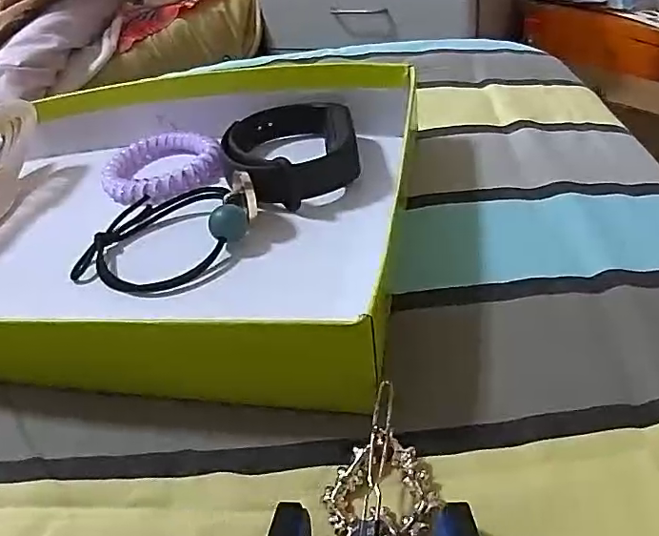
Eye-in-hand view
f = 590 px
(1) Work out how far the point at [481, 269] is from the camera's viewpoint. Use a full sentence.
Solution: The point at [481, 269] lies at roughly 7.1 in from the camera.
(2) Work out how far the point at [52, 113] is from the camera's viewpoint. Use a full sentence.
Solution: The point at [52, 113] lies at roughly 10.8 in from the camera.
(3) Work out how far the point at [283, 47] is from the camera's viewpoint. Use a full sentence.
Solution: The point at [283, 47] lies at roughly 40.5 in from the camera.
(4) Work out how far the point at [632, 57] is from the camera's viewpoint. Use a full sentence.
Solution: The point at [632, 57] lies at roughly 37.6 in from the camera.
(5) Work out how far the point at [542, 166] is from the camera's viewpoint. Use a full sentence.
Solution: The point at [542, 166] lies at roughly 8.9 in from the camera.
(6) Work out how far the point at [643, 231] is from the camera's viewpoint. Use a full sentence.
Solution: The point at [643, 231] lies at roughly 7.5 in from the camera.
